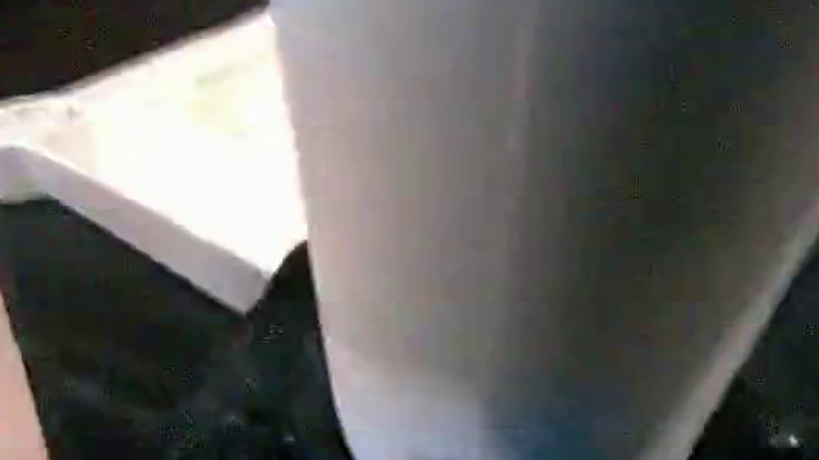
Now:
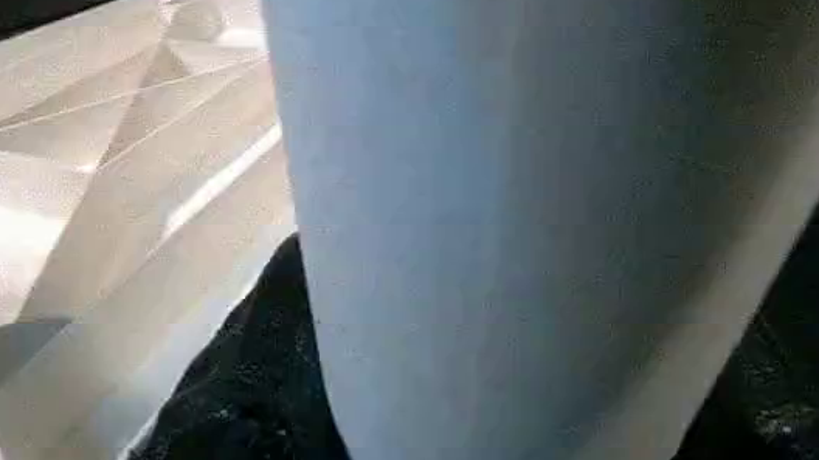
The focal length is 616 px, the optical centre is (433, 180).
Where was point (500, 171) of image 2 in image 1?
out of view
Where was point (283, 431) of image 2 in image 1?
on the gripper
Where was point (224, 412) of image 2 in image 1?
on the gripper
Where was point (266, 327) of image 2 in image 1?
on the gripper
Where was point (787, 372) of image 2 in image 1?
on the gripper
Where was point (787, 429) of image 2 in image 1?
on the gripper
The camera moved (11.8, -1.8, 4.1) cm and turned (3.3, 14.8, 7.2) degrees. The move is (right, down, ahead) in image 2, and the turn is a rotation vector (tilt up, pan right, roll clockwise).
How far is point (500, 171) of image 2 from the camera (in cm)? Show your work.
In image 1: out of view, so can't triangulate
Depth ≈ 4.5 cm
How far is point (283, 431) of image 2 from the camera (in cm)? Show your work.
In image 1: it moves with the camera, so can't triangulate
Depth ≈ 6.6 cm
